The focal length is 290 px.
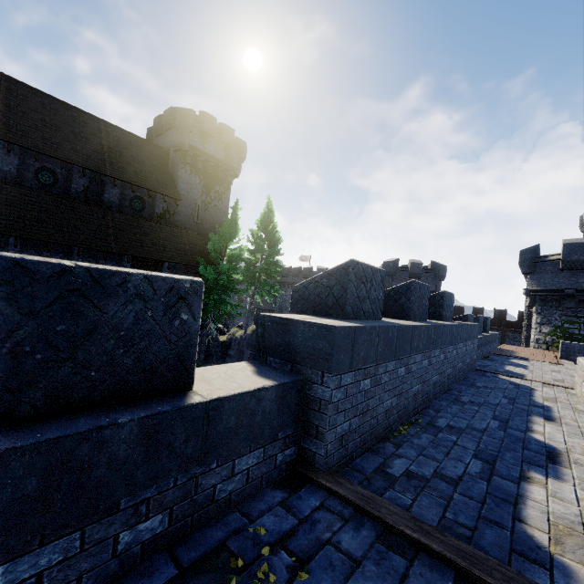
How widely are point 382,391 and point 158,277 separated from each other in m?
3.49

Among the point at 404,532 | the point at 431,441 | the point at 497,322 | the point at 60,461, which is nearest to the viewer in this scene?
the point at 60,461

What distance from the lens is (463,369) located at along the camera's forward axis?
29.3 feet

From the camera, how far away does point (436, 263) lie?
33438mm

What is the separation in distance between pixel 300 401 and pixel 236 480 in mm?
1005

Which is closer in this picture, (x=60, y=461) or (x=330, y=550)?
(x=60, y=461)

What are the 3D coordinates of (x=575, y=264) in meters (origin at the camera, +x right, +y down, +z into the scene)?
(18.95, -1.86, 19.53)

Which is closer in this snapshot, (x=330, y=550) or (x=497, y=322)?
(x=330, y=550)

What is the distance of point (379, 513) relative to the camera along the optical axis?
2645 millimetres

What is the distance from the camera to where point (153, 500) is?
6.86 ft

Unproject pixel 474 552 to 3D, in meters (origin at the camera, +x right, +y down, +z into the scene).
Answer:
(1.45, 2.06, 2.31)

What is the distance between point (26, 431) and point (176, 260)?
943 inches

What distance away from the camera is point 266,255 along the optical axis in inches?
1115

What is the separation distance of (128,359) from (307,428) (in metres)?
2.11

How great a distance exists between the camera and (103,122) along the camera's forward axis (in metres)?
24.9

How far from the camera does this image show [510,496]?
10.6 feet

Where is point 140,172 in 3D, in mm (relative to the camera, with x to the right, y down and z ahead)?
(-12994, -10325, 25125)

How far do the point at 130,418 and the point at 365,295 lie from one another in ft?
13.1

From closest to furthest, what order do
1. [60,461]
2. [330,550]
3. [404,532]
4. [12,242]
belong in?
[60,461]
[330,550]
[404,532]
[12,242]

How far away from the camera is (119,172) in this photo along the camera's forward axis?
76.7 feet

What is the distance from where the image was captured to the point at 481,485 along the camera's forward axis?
3377mm

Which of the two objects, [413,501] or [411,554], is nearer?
[411,554]

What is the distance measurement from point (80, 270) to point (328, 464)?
3.04 metres
